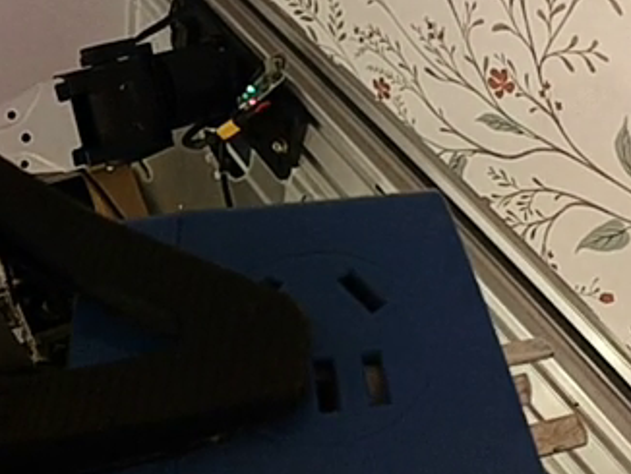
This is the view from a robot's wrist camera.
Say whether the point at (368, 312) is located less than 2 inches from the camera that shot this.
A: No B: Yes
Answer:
A
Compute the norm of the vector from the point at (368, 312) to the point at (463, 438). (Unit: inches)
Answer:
0.9 inches
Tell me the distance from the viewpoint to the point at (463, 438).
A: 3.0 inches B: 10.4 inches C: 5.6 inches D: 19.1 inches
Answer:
A
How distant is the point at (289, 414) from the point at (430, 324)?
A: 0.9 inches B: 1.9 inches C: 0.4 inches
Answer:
A
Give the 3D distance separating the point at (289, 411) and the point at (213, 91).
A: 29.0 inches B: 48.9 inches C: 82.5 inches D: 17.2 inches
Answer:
D
